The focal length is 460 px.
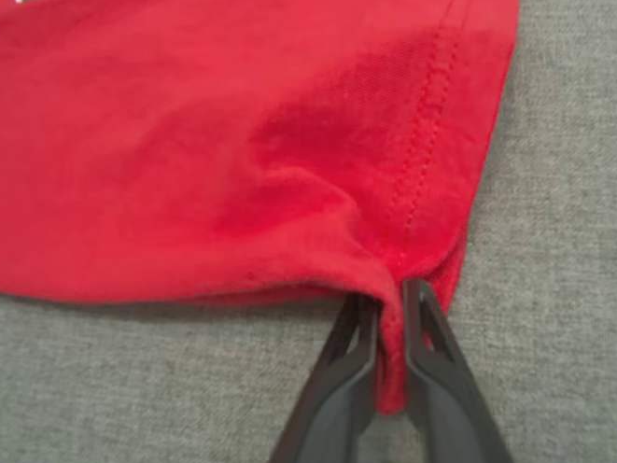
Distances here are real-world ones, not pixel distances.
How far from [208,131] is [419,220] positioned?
5.6 cm

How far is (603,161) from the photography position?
0.323 ft

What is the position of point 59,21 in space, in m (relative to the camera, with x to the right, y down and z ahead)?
(-0.074, -0.063, 0.150)

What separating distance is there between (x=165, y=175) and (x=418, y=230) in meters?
0.063

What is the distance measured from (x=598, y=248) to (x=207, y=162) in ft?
0.299

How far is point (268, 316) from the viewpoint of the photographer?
0.102 meters

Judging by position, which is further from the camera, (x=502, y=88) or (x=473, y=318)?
(x=502, y=88)

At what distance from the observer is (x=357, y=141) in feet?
0.357

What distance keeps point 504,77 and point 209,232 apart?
0.264ft

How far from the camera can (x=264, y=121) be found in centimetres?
11.1

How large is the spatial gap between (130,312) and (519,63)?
0.115 metres

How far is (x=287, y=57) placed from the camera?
0.411 feet

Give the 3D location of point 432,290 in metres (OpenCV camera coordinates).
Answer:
(0.025, 0.012, 0.088)

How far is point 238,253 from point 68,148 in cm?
6.0

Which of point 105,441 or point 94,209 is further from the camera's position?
point 94,209

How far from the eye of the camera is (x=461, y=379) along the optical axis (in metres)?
0.068

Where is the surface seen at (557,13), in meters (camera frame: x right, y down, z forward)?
(0.070, -0.061, 0.123)

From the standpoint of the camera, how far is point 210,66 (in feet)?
0.429

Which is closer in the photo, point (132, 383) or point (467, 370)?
point (467, 370)

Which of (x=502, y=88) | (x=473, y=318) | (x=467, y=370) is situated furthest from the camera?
(x=502, y=88)

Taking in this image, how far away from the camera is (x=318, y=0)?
0.435 feet

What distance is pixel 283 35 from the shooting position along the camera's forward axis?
0.428ft

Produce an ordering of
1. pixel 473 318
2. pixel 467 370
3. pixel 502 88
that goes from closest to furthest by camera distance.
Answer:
pixel 467 370
pixel 473 318
pixel 502 88
